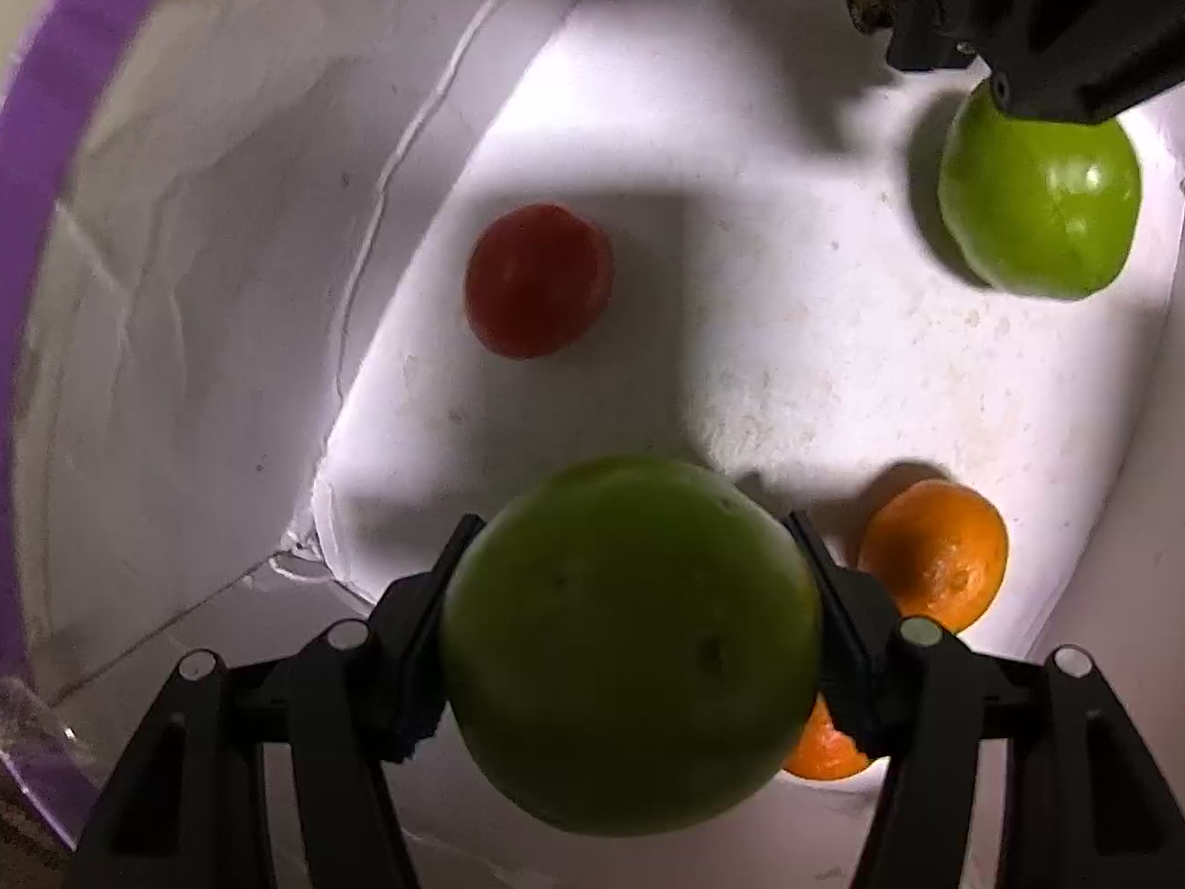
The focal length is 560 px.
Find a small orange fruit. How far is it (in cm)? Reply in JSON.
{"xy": [937, 548], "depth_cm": 11.5}
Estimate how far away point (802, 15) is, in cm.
13.0
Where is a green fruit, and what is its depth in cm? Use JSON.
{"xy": [631, 621], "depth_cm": 6.6}
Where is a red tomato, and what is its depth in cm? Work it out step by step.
Pixel: (541, 266)
Edge pixels: (539, 204), (539, 356)
Size in pixels = 356 - 204 = 152 px
Real size ≈ 3.3 cm
Distance = focal length * real size / size in pixels = 560 * 3.3 / 152 = 12.2 cm
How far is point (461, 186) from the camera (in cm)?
13.2
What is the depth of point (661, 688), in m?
0.06
